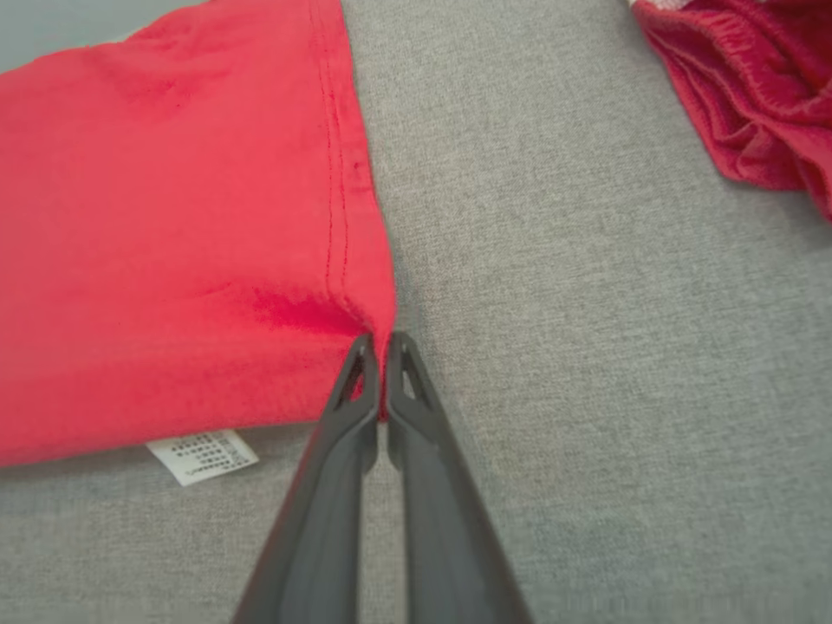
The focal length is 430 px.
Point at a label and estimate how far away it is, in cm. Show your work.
Pixel: (202, 455)
Edge pixels: (198, 434), (206, 480)
Apparent size = sqrt((206 - 198)^2 + (480 - 434)^2) = 47 px
True size ≈ 1.6 cm
Distance from the camera = focal length * true size / apparent size = 430 * 1.6 / 47 = 14.6 cm
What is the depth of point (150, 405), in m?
0.164
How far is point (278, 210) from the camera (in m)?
0.187
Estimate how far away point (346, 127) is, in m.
0.197
